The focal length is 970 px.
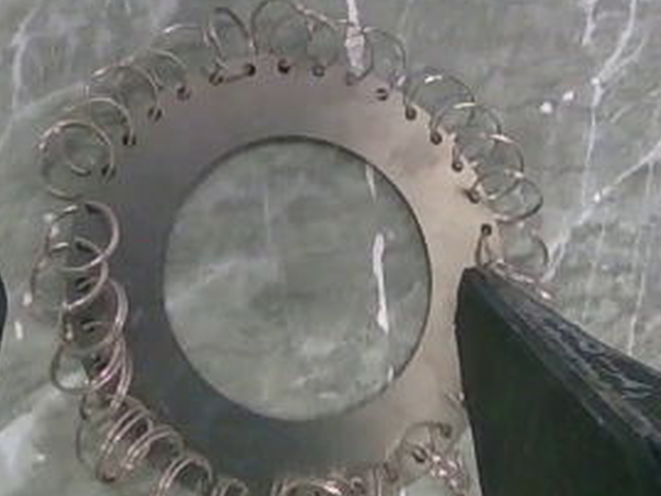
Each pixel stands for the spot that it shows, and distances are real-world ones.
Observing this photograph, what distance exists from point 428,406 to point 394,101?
9.8 centimetres

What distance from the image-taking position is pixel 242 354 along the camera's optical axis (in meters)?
0.286

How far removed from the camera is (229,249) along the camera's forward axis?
29.0cm

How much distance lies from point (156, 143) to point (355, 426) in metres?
0.104

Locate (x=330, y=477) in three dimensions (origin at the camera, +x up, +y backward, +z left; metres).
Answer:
(-0.067, -0.290, 0.000)

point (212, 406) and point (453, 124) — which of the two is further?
point (453, 124)

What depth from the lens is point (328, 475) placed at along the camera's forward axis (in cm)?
28.9

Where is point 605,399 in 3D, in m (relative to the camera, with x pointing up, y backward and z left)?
(-0.016, -0.107, -0.030)

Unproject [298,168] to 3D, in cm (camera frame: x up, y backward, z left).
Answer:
(2.5, -30.2, 1.0)

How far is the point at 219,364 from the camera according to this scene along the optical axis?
0.931 feet

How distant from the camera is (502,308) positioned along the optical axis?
0.460 feet

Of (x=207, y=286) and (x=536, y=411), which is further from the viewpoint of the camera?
(x=207, y=286)

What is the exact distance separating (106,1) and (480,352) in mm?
191

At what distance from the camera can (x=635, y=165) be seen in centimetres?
34.6

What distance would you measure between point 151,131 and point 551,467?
0.195 metres

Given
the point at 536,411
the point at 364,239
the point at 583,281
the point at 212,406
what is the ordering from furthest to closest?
the point at 583,281
the point at 364,239
the point at 212,406
the point at 536,411

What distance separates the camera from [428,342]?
1.008 ft

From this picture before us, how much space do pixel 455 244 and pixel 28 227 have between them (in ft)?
0.442

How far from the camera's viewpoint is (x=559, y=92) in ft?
1.118

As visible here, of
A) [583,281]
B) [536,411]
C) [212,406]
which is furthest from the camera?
[583,281]

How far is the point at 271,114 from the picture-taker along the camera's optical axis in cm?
30.1

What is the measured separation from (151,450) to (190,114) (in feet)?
0.328

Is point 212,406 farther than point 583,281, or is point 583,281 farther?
point 583,281
